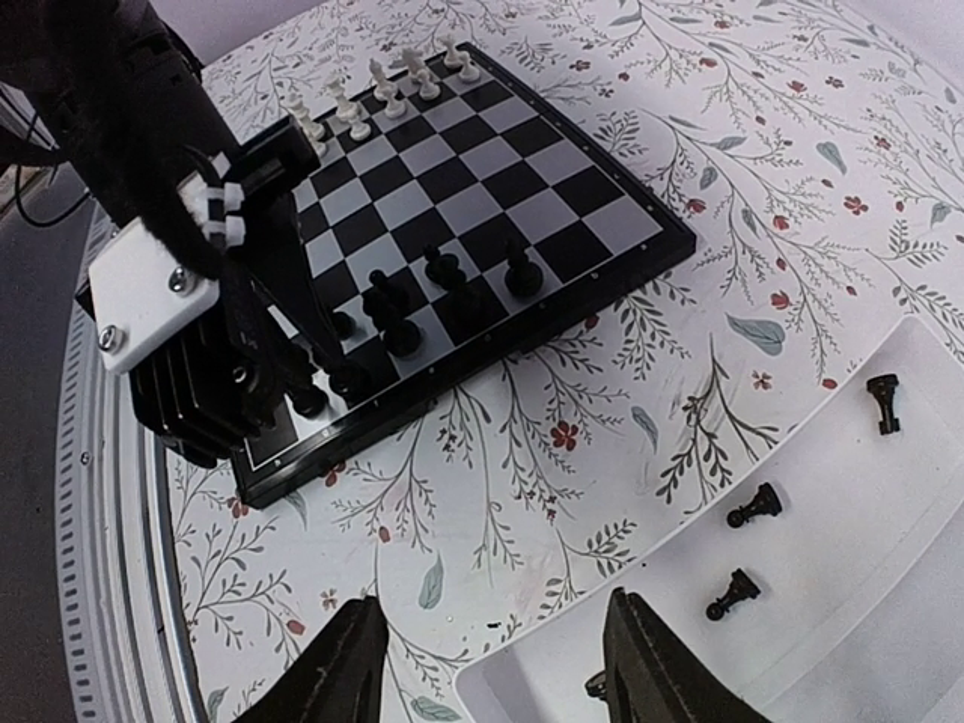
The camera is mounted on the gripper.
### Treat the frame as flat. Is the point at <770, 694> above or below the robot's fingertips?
below

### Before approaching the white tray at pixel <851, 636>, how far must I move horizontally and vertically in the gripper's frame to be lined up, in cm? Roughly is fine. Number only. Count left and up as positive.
(-16, -9)

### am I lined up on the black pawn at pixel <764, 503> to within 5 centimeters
nope

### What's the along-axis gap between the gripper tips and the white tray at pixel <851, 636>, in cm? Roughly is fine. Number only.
3

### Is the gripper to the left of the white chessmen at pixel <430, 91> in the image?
nope

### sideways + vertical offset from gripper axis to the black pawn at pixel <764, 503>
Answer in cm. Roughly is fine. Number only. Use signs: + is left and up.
(-12, -5)

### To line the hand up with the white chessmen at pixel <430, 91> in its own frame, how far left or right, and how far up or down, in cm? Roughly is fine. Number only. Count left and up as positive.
(4, 12)

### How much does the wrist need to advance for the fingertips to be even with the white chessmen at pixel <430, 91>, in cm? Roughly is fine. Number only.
34

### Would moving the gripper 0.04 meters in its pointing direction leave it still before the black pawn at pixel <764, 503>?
yep

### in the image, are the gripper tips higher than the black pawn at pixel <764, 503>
nope

